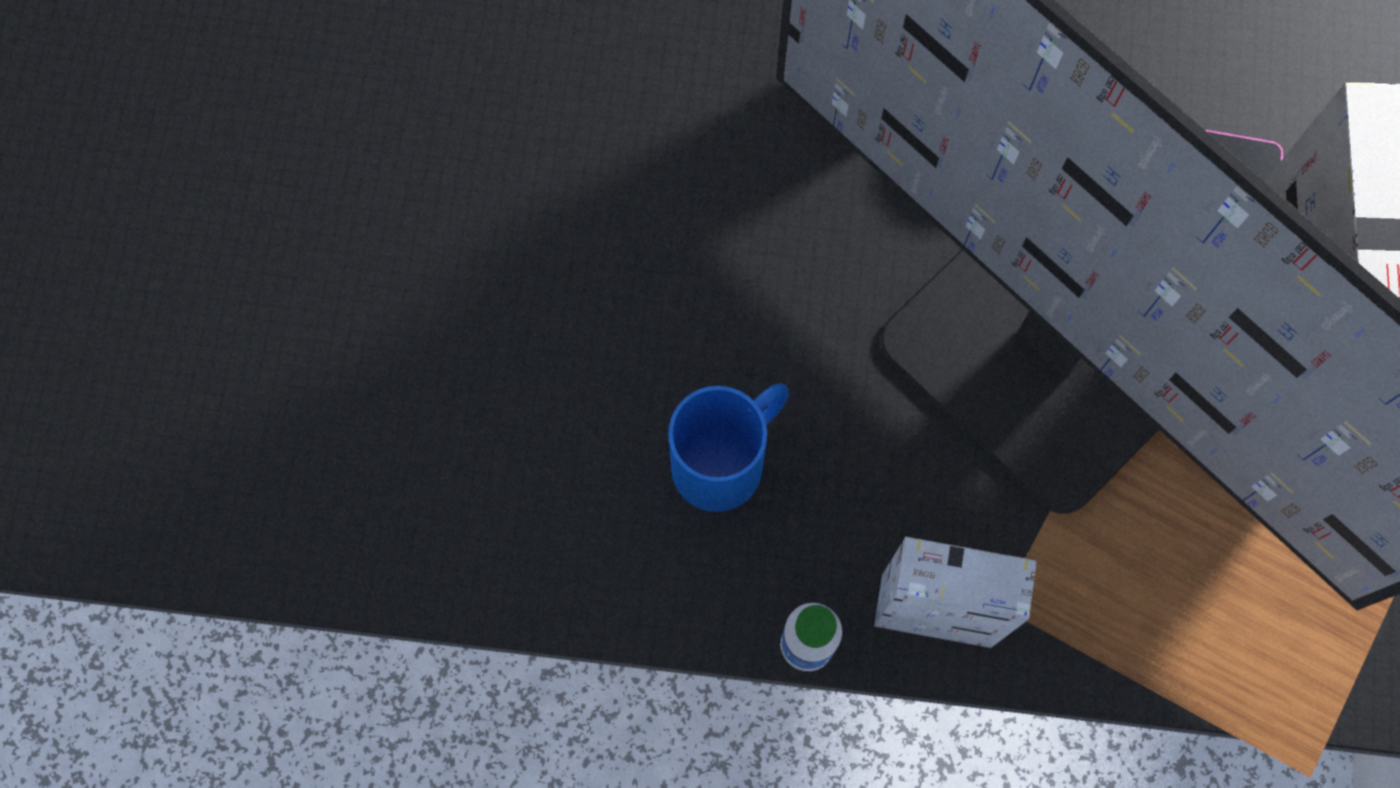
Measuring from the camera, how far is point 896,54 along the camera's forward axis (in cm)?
116.1

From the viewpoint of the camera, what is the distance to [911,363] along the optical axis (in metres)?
1.388

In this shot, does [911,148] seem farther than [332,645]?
No

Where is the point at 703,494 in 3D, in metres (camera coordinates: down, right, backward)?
(0.078, 0.003, -1.310)

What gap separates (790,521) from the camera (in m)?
1.363

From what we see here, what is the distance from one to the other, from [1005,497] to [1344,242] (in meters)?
0.343

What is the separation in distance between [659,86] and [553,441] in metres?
0.329

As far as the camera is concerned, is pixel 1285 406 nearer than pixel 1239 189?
No

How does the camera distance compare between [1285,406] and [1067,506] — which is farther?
[1067,506]

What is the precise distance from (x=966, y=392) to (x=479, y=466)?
0.403 metres

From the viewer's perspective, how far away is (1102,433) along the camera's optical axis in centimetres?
137.2

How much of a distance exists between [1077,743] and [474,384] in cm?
109.1

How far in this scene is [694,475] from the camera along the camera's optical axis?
125.8 cm

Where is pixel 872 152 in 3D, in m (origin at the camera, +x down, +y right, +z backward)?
(-0.189, 0.135, -1.322)

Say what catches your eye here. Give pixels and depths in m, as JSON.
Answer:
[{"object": "box", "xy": [955, 592], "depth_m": 1.183}, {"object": "mug", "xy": [721, 444], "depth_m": 1.377}]

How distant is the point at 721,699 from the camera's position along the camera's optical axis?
215.0 cm

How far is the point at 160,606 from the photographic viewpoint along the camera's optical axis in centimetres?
134.6

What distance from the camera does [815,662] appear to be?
1.275 metres
